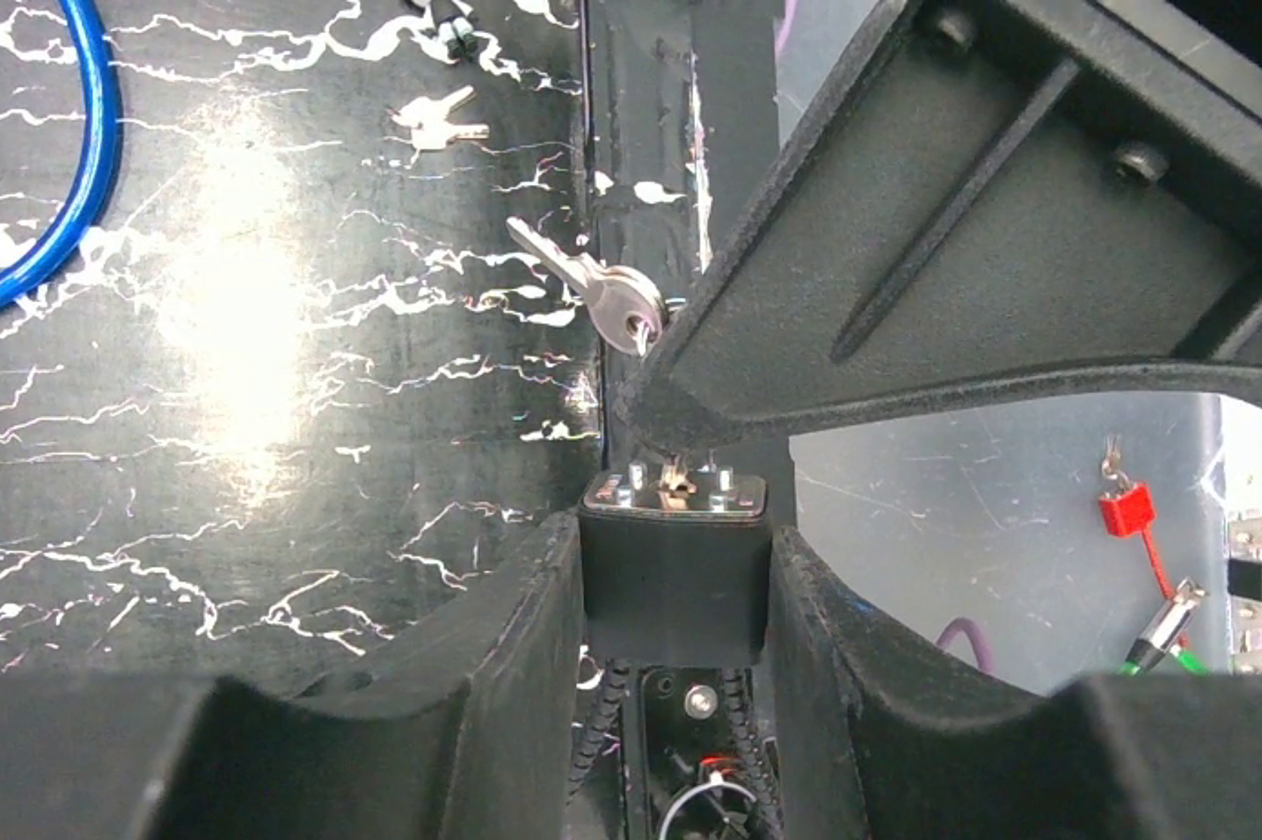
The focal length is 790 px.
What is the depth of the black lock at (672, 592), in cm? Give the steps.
True size ≈ 3.1 cm
Edge pixels: (671, 665), (675, 492)
Size in pixels = √((675 - 671)² + (665 - 492)²) = 173 px
Depth = focal length · true size / size in pixels = 790 · 3.1 / 173 = 14.2 cm
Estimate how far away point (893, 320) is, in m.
0.12
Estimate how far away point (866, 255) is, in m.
0.11
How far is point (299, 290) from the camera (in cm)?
39.8
